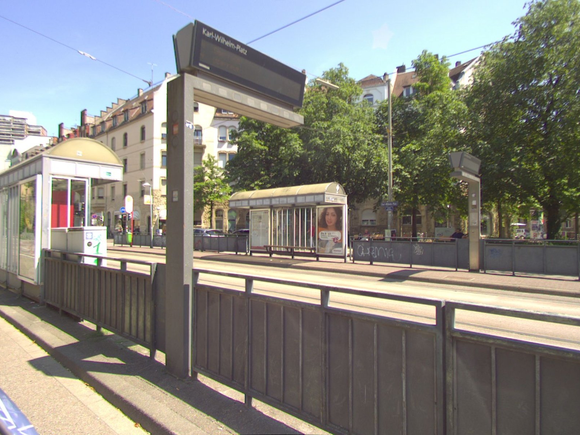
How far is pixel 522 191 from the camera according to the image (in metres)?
20.4

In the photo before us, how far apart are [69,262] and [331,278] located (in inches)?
278

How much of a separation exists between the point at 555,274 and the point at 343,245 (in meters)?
6.34

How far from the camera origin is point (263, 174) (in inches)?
1135

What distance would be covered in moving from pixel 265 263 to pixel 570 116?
13.3 meters

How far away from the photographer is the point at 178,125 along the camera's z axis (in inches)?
130

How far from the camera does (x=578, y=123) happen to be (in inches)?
565

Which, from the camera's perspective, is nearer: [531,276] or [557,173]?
[531,276]

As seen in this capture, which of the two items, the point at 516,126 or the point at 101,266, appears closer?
the point at 101,266

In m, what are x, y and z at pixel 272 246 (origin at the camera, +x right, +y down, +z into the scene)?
(-0.77, 1.21, 15.29)

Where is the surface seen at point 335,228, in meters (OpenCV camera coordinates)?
(1.72, 0.40, 13.65)

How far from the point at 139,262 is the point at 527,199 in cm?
1938

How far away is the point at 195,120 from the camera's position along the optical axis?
10.4ft

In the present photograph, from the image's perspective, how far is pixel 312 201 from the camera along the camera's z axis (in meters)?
12.8

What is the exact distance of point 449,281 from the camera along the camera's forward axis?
921 cm

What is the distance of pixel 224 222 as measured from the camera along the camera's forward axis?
45.5 metres

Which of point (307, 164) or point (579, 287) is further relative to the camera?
point (307, 164)

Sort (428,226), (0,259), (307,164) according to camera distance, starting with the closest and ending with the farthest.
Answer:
(0,259), (307,164), (428,226)

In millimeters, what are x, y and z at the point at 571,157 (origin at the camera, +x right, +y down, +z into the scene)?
(12718, -2652, 16622)

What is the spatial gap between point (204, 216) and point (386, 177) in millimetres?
26723

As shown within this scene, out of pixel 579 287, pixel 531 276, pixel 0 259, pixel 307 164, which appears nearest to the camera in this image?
pixel 579 287

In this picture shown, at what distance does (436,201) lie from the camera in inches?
961

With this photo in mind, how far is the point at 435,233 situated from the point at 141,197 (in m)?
35.0
